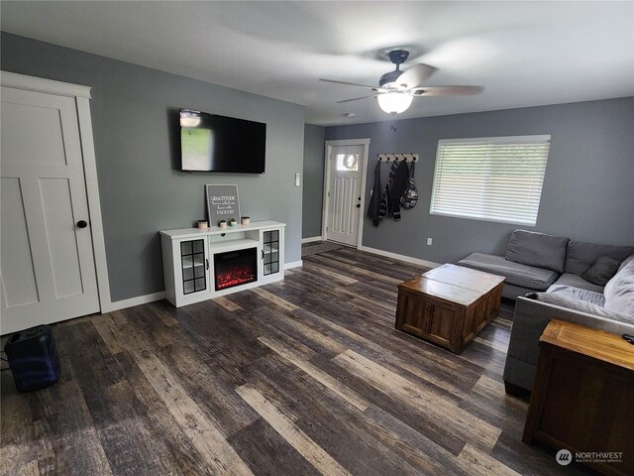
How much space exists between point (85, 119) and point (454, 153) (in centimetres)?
465

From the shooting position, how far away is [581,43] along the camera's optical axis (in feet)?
6.77

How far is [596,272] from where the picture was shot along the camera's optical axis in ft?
10.7

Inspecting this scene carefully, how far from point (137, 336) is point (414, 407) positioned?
234cm

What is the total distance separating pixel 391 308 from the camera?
3.39 m

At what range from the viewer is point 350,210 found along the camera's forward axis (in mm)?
6168

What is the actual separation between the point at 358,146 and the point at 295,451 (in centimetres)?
526

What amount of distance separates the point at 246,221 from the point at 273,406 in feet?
7.87

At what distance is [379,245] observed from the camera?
5.71 m

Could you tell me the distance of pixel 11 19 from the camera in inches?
81.5

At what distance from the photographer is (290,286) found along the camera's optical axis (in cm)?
398

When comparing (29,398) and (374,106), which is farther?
(374,106)

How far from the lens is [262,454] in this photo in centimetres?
160

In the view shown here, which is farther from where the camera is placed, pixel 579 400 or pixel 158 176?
pixel 158 176

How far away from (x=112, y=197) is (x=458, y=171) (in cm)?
458

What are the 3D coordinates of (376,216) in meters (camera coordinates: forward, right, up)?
(5.58, 1.11, 0.40)

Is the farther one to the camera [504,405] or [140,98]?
[140,98]

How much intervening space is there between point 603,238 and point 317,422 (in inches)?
157

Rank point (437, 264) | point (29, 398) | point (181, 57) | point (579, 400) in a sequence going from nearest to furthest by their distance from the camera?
point (579, 400)
point (29, 398)
point (181, 57)
point (437, 264)

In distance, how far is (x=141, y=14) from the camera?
6.40 ft

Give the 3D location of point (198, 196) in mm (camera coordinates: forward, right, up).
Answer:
(3549, -1398, 485)

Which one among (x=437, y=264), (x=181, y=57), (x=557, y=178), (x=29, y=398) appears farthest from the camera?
(x=437, y=264)

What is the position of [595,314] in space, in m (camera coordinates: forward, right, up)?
(1.72, 1.60, -0.44)
